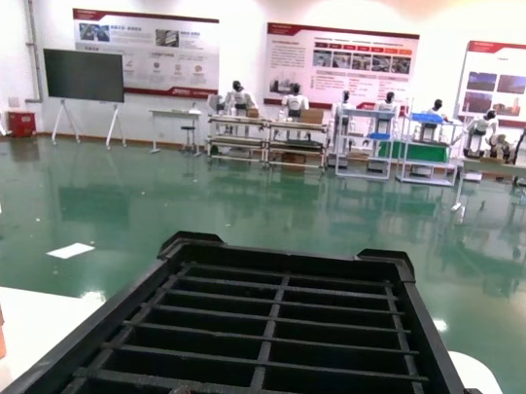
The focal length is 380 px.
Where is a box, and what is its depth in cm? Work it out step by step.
Location: (21, 122)
Edges: (21, 112), (21, 136)
Span in pixels = 136 - 112 = 24 px
Physical span ≈ 40.1 cm
Depth = focal length × physical span / span in pixels = 380 × 40.1 / 24 = 634.9 cm
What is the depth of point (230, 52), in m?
6.111
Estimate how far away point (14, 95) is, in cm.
608.8
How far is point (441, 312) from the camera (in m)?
2.351
